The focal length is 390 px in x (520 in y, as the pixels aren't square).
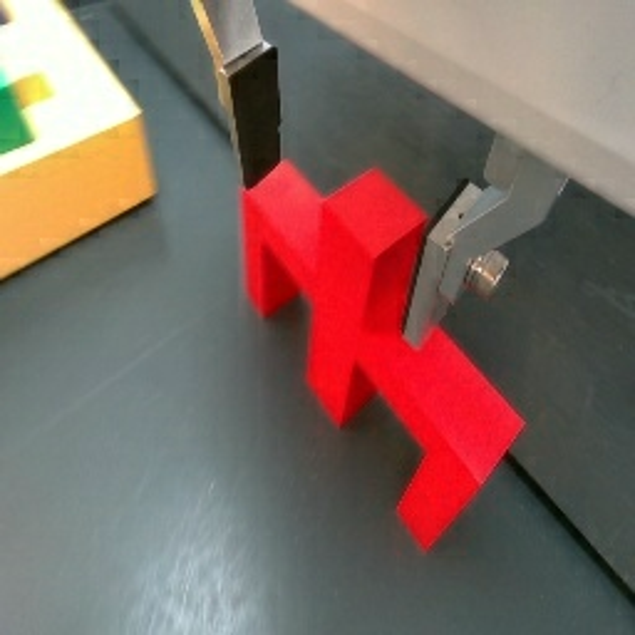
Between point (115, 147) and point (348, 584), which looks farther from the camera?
point (115, 147)

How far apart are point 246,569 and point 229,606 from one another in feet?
0.044

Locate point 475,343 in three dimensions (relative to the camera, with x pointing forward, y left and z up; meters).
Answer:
(0.220, -0.094, -0.011)

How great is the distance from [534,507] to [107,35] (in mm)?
502

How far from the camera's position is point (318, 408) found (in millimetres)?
222

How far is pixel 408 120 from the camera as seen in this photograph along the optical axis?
0.244 meters

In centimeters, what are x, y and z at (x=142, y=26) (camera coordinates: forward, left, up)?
(40.4, 17.7, 23.0)

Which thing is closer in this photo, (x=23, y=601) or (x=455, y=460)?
(x=455, y=460)

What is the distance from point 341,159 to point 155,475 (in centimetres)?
18.9

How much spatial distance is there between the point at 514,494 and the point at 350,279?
5.29 inches

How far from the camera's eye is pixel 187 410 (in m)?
0.216

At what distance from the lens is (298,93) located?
0.290 metres

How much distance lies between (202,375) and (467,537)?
158mm

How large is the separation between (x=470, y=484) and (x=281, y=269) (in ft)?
0.459

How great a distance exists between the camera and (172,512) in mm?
190

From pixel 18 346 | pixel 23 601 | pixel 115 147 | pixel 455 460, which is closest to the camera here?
pixel 455 460

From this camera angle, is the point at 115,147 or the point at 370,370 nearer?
the point at 370,370

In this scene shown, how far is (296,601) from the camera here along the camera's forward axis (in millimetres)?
175

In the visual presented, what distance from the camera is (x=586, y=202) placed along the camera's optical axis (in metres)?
0.194

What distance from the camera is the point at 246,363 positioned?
0.765 ft

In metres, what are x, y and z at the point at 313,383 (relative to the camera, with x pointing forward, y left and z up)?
(0.225, -0.002, -0.029)

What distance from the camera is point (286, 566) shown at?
0.597 ft

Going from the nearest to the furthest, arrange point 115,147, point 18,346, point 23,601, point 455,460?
point 455,460
point 23,601
point 18,346
point 115,147
